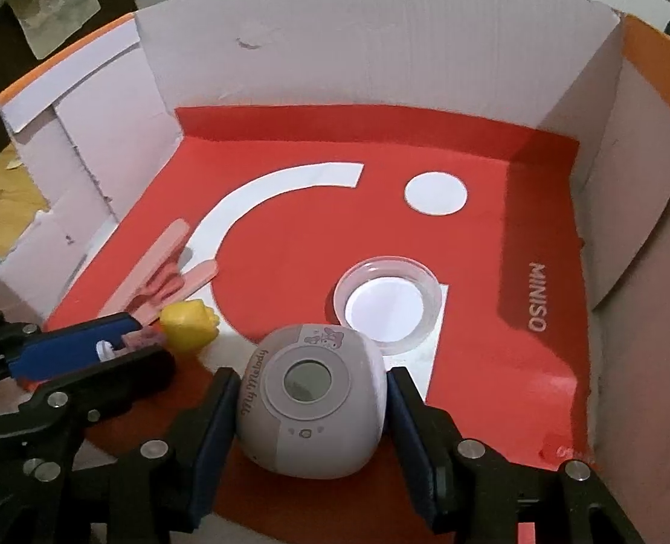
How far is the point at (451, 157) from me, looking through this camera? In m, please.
0.197
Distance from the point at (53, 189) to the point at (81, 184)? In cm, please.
2.1
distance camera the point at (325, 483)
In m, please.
0.108
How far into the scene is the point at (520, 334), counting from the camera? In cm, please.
13.3
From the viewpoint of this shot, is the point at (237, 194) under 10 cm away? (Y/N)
N.
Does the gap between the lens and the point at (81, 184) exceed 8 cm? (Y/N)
Y.
